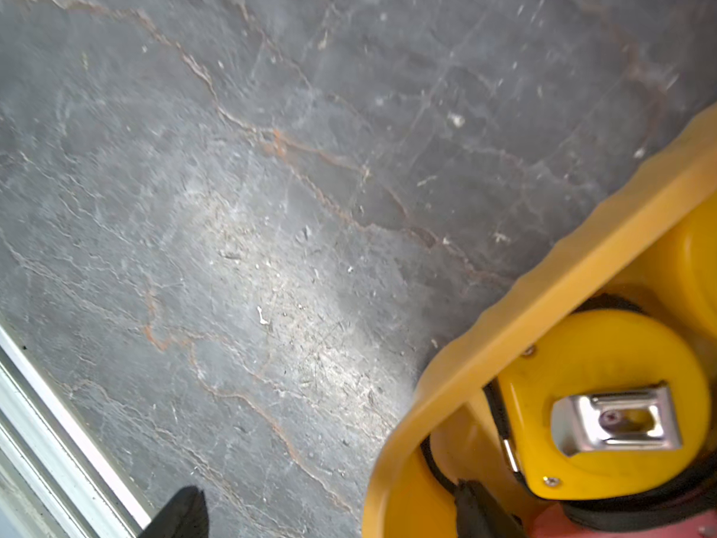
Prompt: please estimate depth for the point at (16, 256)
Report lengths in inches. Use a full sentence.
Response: The distance between the lens and the point at (16, 256) is 7.2 inches.

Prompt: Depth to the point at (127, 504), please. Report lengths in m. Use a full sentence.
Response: The distance between the lens and the point at (127, 504) is 0.196 metres.

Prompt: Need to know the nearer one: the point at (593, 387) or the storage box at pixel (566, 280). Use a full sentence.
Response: Between the storage box at pixel (566, 280) and the point at (593, 387), the nearer to the camera turns out to be the storage box at pixel (566, 280).

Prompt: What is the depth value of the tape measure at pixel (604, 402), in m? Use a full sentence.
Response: Along the camera's viewing axis, the tape measure at pixel (604, 402) is 0.122 metres out.

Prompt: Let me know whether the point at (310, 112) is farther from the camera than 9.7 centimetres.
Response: Yep.

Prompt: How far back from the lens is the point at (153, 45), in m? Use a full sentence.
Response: The point at (153, 45) has a depth from the camera of 0.157 metres.

